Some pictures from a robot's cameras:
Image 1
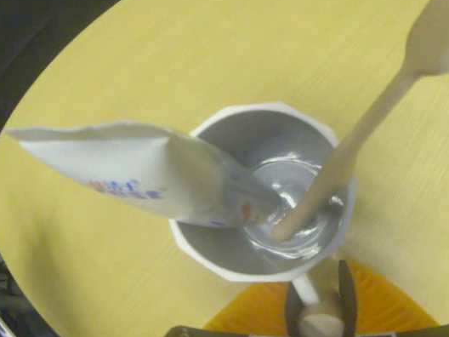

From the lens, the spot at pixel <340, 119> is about 204 mm away.
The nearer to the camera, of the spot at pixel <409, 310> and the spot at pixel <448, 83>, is the spot at pixel <409, 310>.
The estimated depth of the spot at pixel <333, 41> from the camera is 233 mm.
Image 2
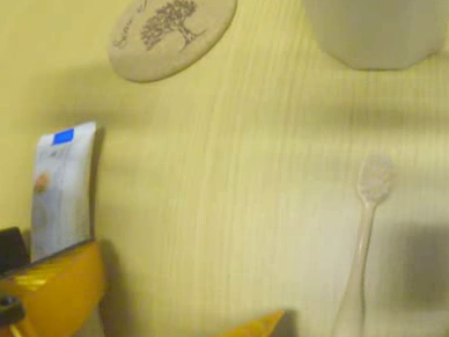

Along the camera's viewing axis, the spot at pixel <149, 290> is 189 mm out.
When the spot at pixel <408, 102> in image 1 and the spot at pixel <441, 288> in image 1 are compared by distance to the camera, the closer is the spot at pixel <441, 288> in image 1.
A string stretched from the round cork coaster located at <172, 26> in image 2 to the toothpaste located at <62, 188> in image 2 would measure 130 mm.
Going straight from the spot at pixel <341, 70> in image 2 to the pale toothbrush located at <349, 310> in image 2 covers 129 mm.
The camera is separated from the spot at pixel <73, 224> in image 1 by 271 mm.
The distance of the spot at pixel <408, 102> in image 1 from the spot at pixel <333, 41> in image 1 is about 104 mm.
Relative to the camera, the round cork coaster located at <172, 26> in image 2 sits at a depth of 233 mm.
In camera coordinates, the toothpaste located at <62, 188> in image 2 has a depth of 219 mm.
